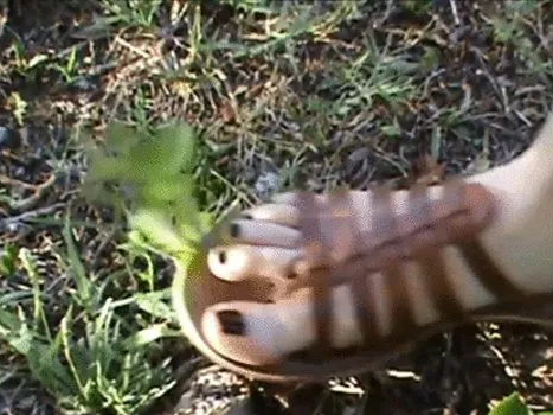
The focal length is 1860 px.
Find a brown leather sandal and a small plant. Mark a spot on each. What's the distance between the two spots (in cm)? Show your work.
Brown leather sandal: at (390, 261), depth ≈ 84.8 cm
Small plant: at (150, 184), depth ≈ 85.4 cm
Gap across the image ≈ 11.5 cm
Depth gap = 85.4 − 84.8 = 0.6 cm
Distance = √(gap across the image² + depth gap²) = √(11.5² + 0.6²) = 11.5 cm
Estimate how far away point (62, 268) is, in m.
0.939
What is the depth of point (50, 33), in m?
1.013
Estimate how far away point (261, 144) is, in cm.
98.0
